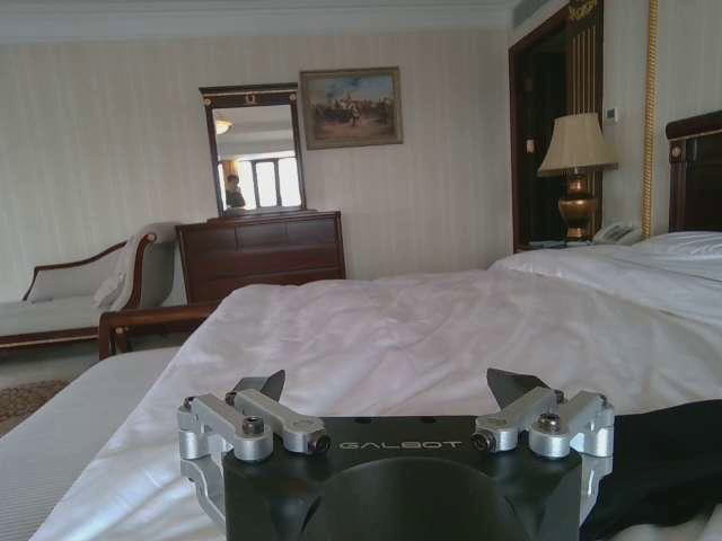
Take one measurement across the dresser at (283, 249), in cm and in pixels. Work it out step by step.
True size ≈ 113.7 cm
Edge pixels: (183, 264), (341, 241)
Size in pixels = sqrt((341 - 183)^2 + (264 - 241)^2) = 160 px
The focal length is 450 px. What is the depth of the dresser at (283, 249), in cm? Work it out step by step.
Depth = focal length * true size / size in pixels = 450 * 113.7 / 160 = 319.8 cm
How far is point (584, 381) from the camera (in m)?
0.719
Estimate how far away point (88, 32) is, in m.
3.224
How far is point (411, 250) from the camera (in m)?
3.875
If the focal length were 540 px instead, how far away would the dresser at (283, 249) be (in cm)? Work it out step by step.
Depth = focal length * true size / size in pixels = 540 * 113.7 / 160 = 383.7 cm
